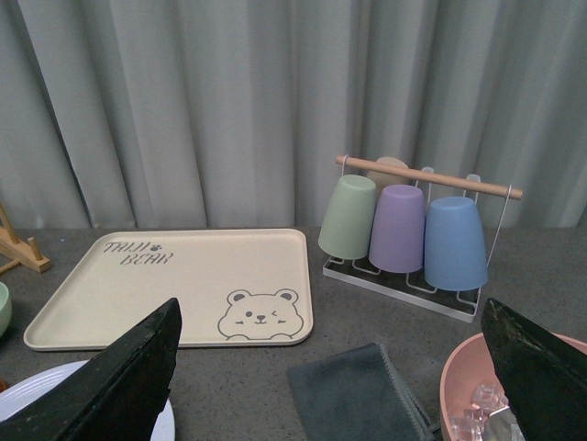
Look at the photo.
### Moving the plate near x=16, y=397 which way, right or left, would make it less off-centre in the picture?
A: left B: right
B

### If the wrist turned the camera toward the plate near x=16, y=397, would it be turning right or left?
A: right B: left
B

